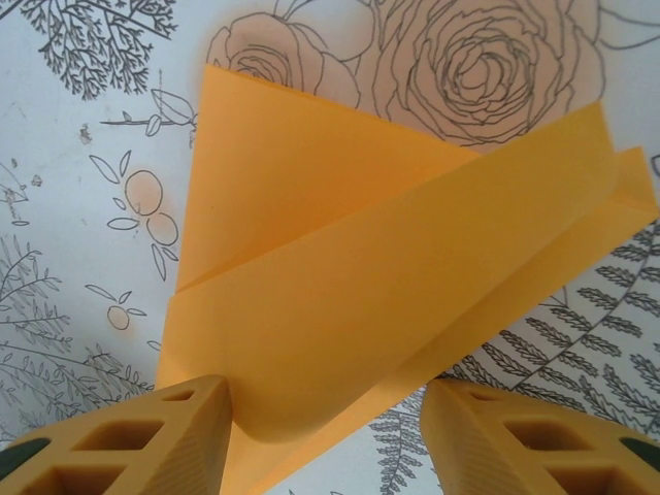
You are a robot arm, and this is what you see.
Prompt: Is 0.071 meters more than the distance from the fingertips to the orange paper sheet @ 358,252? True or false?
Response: true

